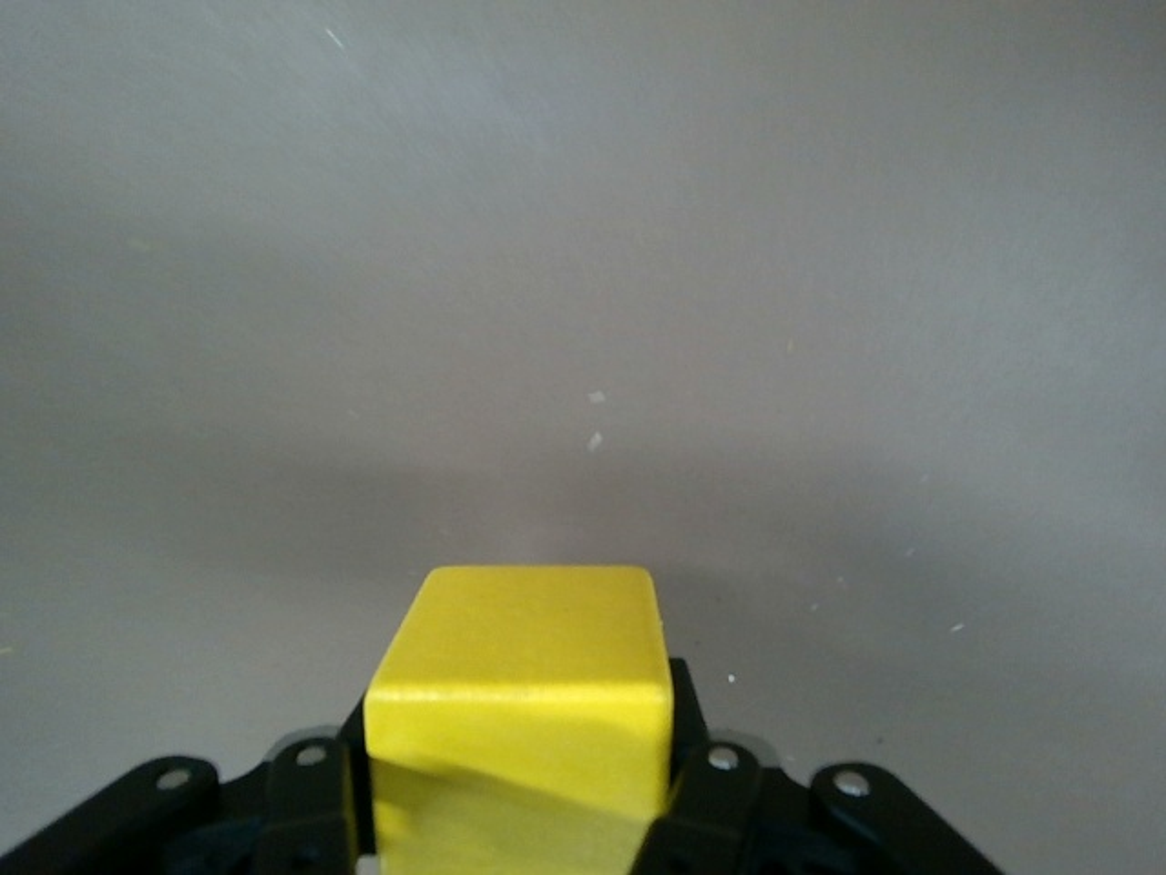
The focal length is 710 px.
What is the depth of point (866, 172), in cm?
22.4
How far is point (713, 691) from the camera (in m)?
0.267
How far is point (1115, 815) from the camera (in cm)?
27.1
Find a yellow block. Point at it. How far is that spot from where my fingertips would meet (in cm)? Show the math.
Where the fingertips would meet: at (541, 697), depth ≈ 16.4 cm
Yellow block: at (520, 693), depth ≈ 11.7 cm
Forward = object depth − fingertip depth = 11.7 − 16.4 = -4.7 cm
Right of the fingertips ≈ 0.0 cm
Down from the fingertips ≈ -1.8 cm
Straight-line distance = √(forward² + right² + down²) = √((-4.7)² + 0.0² + (-1.8)²) = 5.0 cm
